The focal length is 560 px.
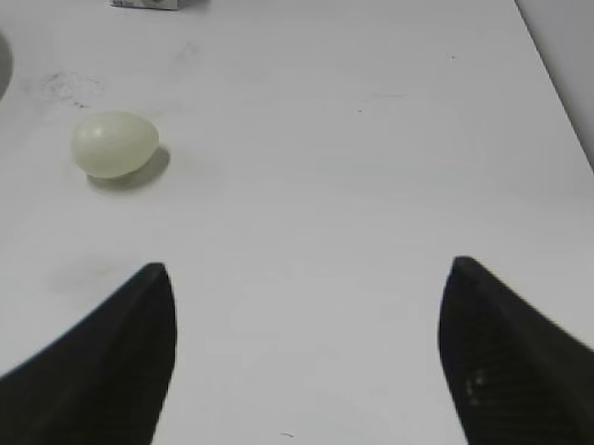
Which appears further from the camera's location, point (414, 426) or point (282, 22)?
point (282, 22)

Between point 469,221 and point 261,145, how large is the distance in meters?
0.156

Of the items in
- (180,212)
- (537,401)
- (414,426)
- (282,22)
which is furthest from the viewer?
(282,22)

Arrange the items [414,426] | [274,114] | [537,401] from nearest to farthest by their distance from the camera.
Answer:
[537,401]
[414,426]
[274,114]

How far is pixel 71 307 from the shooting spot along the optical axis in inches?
13.55

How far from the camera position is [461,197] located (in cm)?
38.1

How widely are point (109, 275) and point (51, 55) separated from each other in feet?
0.743

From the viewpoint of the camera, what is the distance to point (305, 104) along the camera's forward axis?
43.6cm

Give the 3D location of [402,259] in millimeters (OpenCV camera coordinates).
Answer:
(66, 23, 354)

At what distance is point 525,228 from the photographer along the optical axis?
1.200 feet

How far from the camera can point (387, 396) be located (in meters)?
0.309

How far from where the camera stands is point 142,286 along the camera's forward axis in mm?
104

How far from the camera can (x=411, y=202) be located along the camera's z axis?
379 millimetres

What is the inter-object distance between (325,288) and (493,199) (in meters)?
0.133

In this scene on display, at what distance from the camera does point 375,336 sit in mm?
328

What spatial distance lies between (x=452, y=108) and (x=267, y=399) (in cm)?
25.8

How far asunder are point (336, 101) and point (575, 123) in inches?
7.48

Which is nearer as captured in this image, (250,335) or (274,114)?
(250,335)

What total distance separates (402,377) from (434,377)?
18mm

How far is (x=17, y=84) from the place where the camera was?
0.454 metres

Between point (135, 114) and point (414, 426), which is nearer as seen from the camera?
point (414, 426)

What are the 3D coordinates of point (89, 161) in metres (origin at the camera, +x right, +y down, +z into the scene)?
(-0.132, -0.039, 0.366)

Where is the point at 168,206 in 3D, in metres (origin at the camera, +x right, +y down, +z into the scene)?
(-0.086, -0.011, 0.382)
